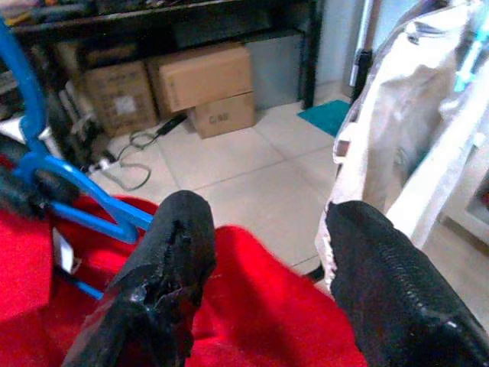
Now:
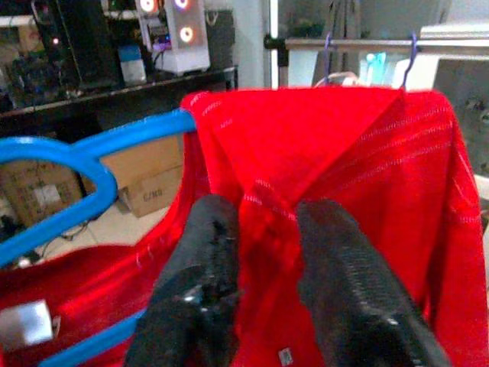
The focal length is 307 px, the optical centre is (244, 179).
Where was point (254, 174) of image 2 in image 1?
moved
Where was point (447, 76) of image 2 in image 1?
out of view
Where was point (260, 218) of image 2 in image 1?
moved
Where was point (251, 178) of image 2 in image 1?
moved
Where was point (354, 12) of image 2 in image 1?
out of view
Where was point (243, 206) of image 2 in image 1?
moved
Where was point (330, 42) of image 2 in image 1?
out of view
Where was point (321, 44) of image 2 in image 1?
out of view
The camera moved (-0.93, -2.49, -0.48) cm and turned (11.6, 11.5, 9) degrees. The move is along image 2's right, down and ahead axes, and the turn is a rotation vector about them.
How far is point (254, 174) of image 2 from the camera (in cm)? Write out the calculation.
Match in image 1: it moved, so can't triangulate
Estimated depth: about 10.2 cm
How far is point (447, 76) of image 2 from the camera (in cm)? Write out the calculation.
Match in image 1: out of view, so can't triangulate
Estimated depth: about 83.4 cm
